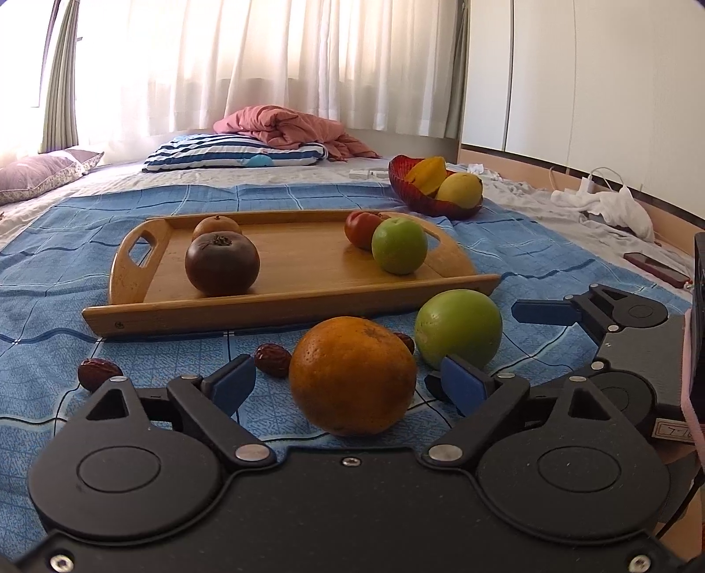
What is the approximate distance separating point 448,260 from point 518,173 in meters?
1.30

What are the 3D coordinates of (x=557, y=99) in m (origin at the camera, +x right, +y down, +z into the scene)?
(0.874, -0.759, 1.044)

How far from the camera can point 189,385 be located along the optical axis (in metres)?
0.09

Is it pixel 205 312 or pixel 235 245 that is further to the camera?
pixel 235 245

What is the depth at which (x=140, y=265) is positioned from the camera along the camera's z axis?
276 millimetres

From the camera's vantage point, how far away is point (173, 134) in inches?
54.12

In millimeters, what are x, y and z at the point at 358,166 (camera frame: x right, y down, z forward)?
(26, -427, 1219)

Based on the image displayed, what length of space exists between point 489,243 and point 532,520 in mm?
445

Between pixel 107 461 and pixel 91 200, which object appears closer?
pixel 107 461

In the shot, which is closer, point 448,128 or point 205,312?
point 205,312

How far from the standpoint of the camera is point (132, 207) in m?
0.52

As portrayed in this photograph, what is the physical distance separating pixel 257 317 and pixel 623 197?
0.99 meters

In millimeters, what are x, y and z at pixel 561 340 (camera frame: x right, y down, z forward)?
(178, 54, 235)

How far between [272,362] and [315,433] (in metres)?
0.05

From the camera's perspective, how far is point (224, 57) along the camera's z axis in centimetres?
129.4

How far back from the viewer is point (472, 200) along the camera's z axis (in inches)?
23.27

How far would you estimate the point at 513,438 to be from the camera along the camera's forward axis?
0.06 m

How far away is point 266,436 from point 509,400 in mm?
122

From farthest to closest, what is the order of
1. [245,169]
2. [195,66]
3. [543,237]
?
[195,66] → [245,169] → [543,237]

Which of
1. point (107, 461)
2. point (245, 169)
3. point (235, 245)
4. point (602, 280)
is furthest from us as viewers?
point (245, 169)

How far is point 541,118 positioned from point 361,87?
3.168 ft

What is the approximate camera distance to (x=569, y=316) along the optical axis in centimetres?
19.3

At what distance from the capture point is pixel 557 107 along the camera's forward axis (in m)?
1.06
